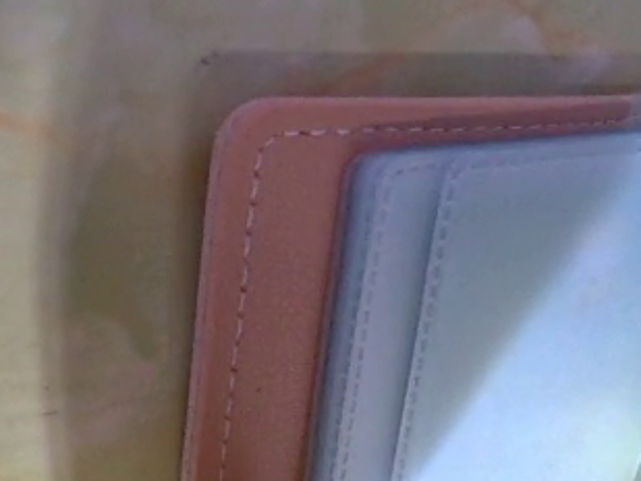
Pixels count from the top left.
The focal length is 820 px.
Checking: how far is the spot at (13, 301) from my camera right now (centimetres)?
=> 6.9 cm
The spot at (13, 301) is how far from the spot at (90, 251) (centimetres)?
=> 0.8 cm
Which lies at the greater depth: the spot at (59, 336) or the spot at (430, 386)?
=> the spot at (430, 386)
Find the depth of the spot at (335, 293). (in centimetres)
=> 8.6 cm
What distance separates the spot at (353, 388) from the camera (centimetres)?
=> 8.8 cm
